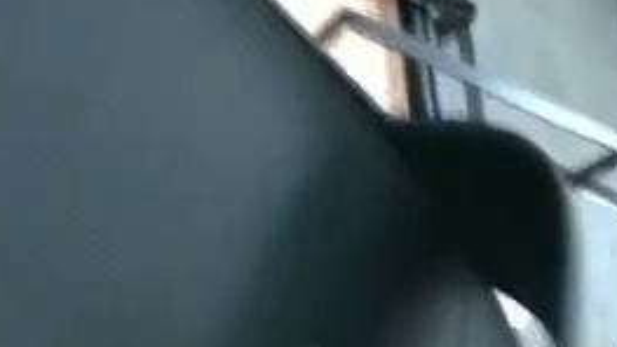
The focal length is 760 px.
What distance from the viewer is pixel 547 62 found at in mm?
2522

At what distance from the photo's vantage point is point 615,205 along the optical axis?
95.64 inches

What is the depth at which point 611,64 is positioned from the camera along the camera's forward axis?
9.220 feet

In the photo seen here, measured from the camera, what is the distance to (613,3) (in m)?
3.046
